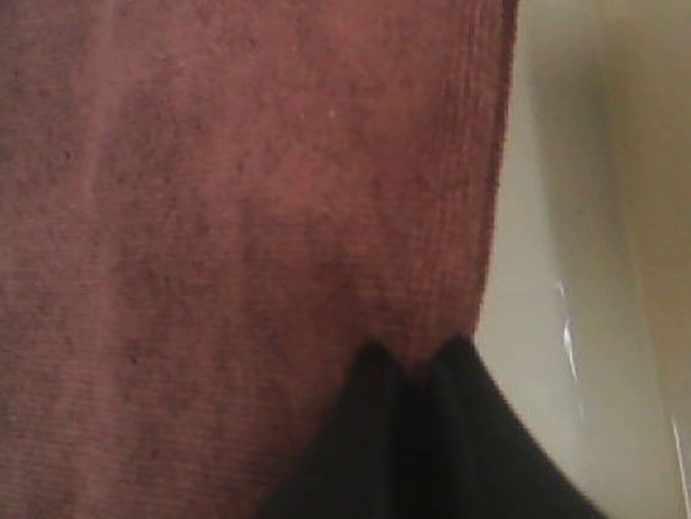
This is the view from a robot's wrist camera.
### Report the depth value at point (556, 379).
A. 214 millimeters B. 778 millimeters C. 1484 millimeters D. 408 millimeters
D. 408 millimeters

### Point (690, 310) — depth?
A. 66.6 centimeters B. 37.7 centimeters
B. 37.7 centimeters

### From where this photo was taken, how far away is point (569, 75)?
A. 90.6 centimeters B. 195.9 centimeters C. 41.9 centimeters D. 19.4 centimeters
C. 41.9 centimeters

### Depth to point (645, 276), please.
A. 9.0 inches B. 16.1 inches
B. 16.1 inches

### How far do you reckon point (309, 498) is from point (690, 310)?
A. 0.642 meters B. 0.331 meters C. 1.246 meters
B. 0.331 meters

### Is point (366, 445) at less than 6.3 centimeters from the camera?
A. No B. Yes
A. No

